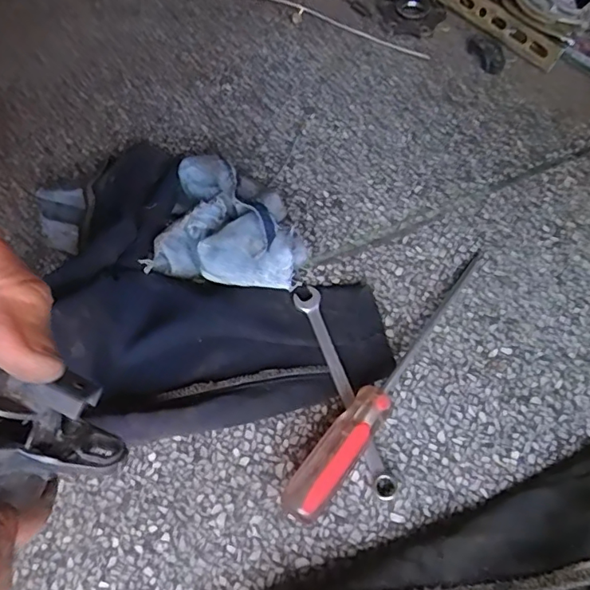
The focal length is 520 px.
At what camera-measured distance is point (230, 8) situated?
1.847ft

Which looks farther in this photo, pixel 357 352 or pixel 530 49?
pixel 530 49

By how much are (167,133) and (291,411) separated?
0.28m

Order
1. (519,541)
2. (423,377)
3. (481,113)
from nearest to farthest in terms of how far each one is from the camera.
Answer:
1. (519,541)
2. (423,377)
3. (481,113)

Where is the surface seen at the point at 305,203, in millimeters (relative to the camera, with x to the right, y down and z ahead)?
(9, -77, 440)

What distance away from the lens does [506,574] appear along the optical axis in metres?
0.30

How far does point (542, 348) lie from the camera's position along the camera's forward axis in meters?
0.38

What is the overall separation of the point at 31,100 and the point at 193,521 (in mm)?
419

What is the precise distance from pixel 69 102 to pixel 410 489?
0.45 meters

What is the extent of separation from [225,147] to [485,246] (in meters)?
0.24

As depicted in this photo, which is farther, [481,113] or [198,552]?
[481,113]

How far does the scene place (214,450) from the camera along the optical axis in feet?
1.14

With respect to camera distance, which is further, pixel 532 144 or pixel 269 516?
pixel 532 144

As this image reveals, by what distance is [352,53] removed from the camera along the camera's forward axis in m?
0.52

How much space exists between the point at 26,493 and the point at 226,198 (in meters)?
0.27

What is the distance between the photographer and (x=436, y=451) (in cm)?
34.5

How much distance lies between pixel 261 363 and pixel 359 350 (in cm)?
7.1

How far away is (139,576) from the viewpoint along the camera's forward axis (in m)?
0.31

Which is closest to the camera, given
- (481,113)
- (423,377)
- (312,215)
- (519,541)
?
(519,541)

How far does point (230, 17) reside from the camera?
55.7 centimetres

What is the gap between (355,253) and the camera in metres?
0.41

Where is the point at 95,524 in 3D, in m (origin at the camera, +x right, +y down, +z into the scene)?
(-0.124, 0.143, 0.325)

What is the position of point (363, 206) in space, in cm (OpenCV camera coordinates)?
(5.8, -7.4, 43.7)
